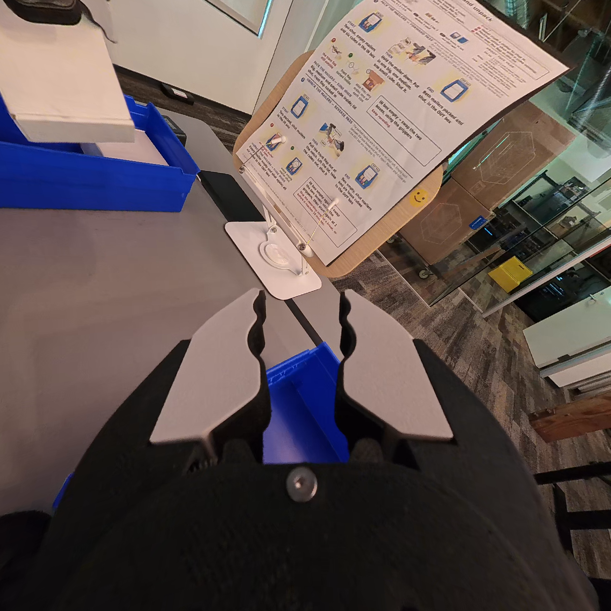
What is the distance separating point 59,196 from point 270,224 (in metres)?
0.360

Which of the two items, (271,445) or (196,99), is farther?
(196,99)

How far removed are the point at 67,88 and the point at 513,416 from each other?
309.1 cm

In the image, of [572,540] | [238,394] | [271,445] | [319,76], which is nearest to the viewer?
[238,394]

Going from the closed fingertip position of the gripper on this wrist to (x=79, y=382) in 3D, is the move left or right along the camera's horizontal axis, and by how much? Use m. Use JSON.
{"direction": "left", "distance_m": 0.247}

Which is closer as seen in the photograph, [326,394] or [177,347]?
[177,347]

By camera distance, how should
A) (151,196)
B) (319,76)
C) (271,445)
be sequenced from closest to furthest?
(271,445)
(319,76)
(151,196)

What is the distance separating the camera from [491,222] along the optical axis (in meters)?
4.428

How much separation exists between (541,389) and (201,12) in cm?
514.4

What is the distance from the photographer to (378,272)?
8.373 ft

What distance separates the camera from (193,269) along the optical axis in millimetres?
455

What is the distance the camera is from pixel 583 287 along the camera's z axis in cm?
391.2

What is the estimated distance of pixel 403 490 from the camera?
0.049m

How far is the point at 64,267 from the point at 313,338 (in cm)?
39.6

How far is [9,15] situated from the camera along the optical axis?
24.6 centimetres

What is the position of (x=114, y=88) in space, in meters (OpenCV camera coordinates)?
(-0.216, -0.245, 0.290)

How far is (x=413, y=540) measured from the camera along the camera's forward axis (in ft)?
0.141

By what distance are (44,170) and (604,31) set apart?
20.517ft

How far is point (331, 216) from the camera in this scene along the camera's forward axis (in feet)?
1.355

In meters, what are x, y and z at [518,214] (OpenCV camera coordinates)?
(3.878, -1.668, 4.673)

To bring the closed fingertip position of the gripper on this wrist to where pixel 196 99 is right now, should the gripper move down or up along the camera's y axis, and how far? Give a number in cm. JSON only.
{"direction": "up", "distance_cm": 223.9}

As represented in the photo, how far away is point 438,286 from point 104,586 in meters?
3.569

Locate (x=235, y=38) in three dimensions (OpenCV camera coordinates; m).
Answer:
(-0.697, -2.672, 2.570)

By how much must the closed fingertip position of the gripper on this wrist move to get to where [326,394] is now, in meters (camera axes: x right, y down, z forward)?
(0.032, 0.139, 0.235)

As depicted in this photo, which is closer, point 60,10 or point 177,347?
point 177,347

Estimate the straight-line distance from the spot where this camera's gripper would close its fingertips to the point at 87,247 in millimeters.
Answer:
402

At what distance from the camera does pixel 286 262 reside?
1.940 feet
